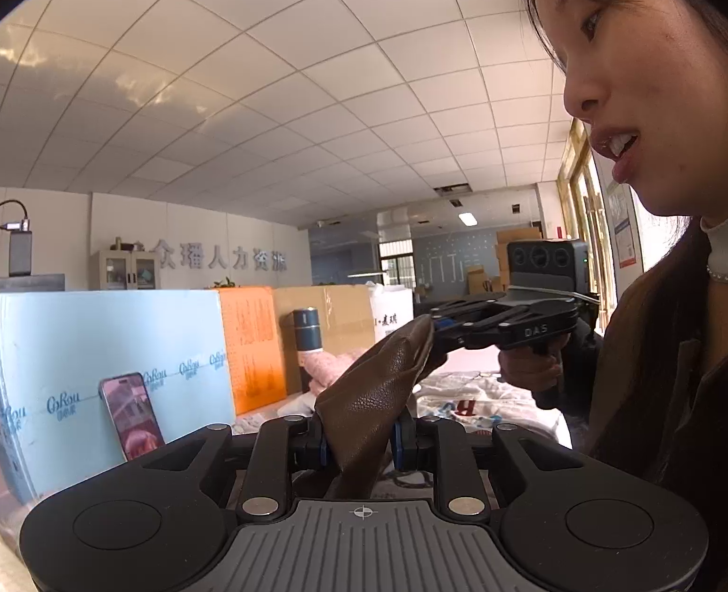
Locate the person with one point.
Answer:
[668, 323]

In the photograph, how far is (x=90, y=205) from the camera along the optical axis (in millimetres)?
3144

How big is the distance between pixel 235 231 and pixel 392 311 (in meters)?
4.595

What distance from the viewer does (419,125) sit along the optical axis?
3.179 m

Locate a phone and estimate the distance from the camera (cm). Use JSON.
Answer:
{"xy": [132, 412], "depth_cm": 39.2}

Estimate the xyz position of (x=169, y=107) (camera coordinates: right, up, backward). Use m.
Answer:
(-1.533, 1.521, -2.195)

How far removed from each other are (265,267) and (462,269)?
3403mm

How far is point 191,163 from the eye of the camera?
328.3 centimetres

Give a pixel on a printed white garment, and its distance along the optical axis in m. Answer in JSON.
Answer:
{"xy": [471, 398], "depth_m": 0.614}

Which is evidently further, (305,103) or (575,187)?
(575,187)

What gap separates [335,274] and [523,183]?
11.677 ft

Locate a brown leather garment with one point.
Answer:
(376, 384)

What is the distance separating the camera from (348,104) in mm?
2728

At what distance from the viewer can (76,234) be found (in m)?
2.989

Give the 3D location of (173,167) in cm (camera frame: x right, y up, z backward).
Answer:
(-204.7, 141.8, -323.8)

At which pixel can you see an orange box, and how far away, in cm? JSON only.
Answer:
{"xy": [252, 347], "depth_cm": 80.2}

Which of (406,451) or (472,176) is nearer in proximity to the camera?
(406,451)

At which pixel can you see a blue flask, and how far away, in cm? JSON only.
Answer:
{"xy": [308, 331], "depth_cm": 87.0}

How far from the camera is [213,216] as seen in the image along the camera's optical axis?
4.860m

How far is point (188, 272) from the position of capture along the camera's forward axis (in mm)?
4389

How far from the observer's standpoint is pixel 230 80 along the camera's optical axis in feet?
6.832

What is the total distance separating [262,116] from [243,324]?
2589 millimetres

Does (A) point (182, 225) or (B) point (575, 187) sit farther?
(A) point (182, 225)
